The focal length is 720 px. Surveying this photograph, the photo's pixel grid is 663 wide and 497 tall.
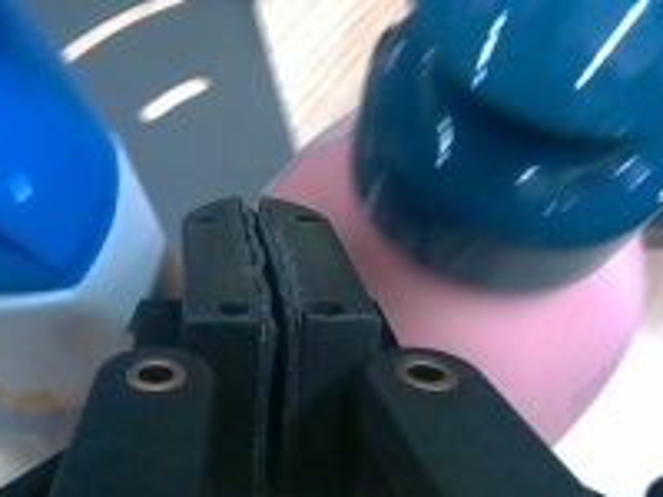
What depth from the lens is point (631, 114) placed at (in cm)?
8.0

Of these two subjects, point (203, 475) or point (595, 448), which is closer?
point (203, 475)

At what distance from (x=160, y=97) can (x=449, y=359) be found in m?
0.185

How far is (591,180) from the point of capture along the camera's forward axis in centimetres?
8.8

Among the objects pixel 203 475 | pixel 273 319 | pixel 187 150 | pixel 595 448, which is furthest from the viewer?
pixel 187 150

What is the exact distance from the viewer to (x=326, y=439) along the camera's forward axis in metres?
0.083

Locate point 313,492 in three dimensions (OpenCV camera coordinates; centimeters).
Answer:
(-0.2, 2.8, 8.5)

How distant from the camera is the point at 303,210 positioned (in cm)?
10.8

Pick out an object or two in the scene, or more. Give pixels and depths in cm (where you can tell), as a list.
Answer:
- tray (144, 11): 25.4 cm
- pink bottle (512, 323)

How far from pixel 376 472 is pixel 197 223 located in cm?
4.5

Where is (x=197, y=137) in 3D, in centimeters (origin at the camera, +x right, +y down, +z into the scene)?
(-4.4, -3.6, 23.3)

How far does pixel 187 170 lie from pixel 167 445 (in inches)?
6.85

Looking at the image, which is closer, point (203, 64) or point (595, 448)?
point (595, 448)

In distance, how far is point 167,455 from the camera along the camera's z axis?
61 mm

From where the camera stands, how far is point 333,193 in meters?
0.116

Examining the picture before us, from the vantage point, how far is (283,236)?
0.098 metres

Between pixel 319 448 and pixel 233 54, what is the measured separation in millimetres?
191

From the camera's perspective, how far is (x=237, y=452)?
8.2 centimetres
